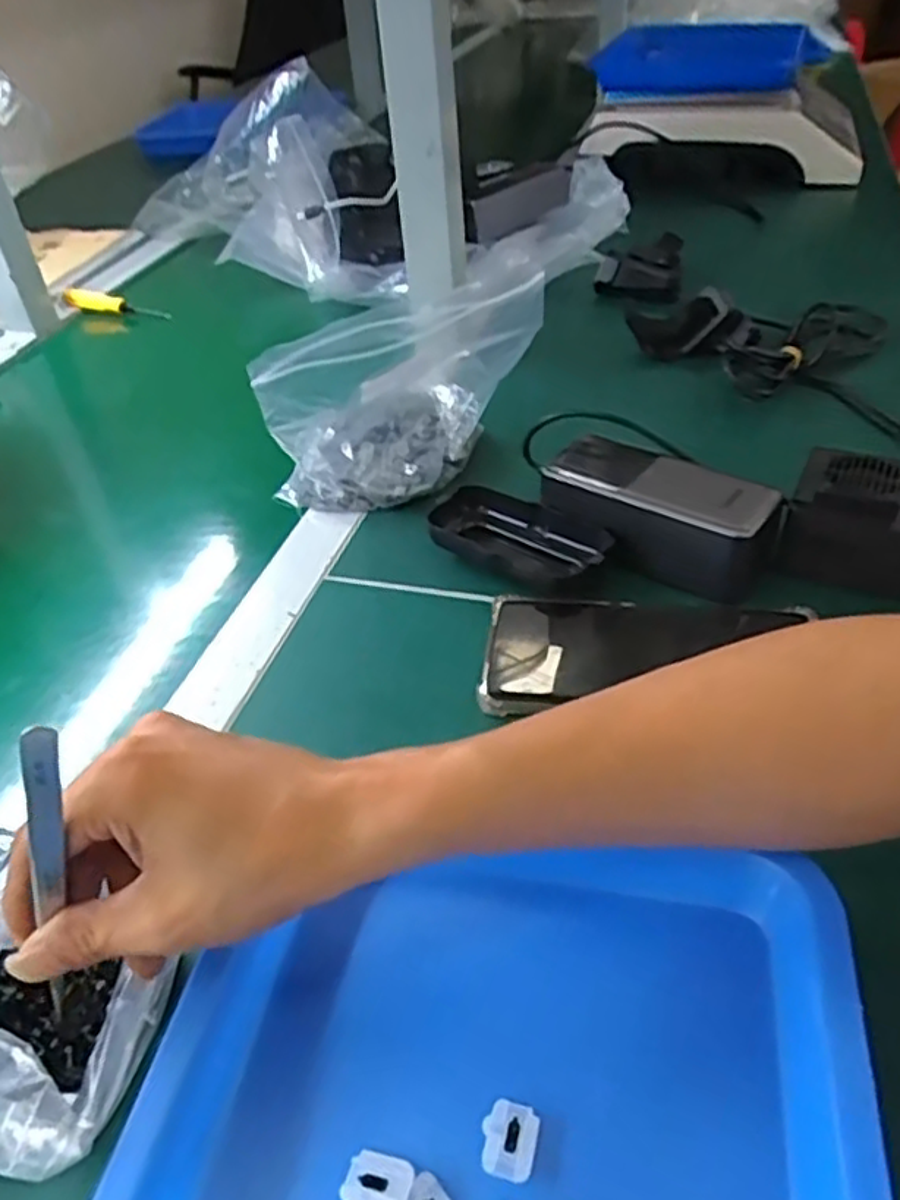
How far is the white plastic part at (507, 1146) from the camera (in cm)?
26.9
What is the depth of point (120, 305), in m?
0.899
